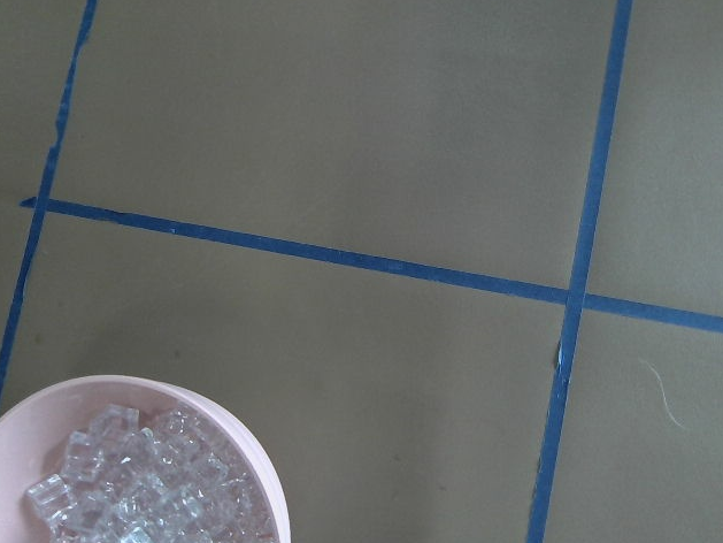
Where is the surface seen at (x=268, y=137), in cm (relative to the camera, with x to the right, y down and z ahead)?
(-6.9, -9.9, 39.4)

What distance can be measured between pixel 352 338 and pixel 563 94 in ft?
0.732

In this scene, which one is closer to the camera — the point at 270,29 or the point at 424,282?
the point at 424,282

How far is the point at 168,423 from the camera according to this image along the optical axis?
34.1 centimetres

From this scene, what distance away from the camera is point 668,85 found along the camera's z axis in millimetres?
356

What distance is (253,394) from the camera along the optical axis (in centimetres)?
37.8

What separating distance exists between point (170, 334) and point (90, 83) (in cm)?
21.1

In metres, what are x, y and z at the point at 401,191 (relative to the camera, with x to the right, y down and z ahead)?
(0.028, -0.057, 0.376)

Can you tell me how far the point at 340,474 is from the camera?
0.364 meters

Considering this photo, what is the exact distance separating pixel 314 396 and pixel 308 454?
0.040 m

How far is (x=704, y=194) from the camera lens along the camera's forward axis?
346 millimetres

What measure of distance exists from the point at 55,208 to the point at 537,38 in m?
0.382

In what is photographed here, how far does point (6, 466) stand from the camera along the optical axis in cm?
32.2

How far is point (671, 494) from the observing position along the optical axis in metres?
0.333

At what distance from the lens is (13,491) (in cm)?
33.3

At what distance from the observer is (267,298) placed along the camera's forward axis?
1.257 feet

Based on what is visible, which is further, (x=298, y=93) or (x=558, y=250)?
(x=298, y=93)

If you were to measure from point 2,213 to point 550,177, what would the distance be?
417 mm

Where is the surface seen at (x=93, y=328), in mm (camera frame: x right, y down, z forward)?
(-201, 43, 401)

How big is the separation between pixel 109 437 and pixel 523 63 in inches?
14.87
